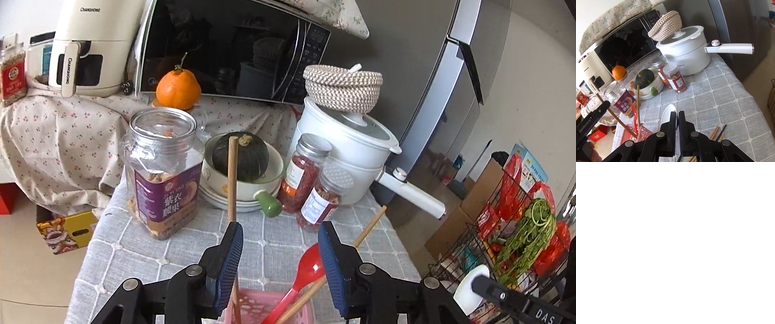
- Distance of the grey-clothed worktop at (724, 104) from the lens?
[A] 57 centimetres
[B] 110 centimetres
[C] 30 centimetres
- [C] 30 centimetres
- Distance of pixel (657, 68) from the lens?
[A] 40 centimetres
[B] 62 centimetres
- [A] 40 centimetres
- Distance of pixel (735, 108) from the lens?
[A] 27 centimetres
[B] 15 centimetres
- [A] 27 centimetres
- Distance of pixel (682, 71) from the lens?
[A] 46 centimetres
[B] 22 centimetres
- [A] 46 centimetres
